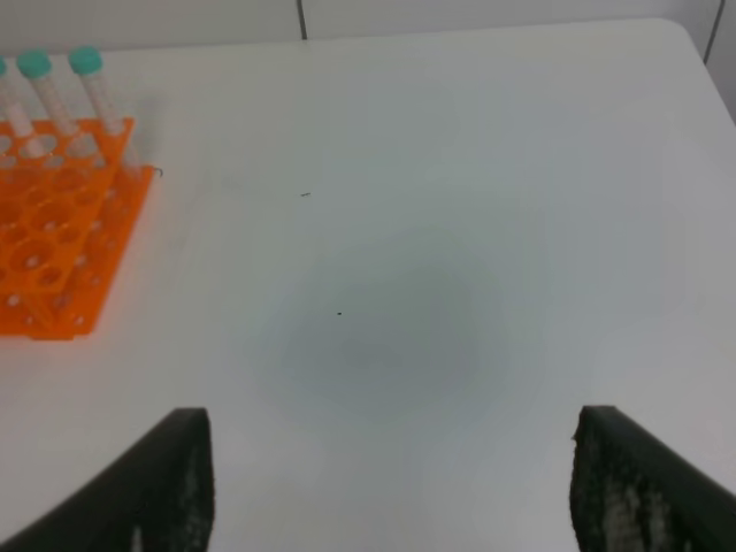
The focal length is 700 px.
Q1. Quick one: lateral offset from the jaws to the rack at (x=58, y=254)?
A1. 0.187 meters left.

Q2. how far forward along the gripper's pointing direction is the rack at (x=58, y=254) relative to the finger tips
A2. 0.317 meters.

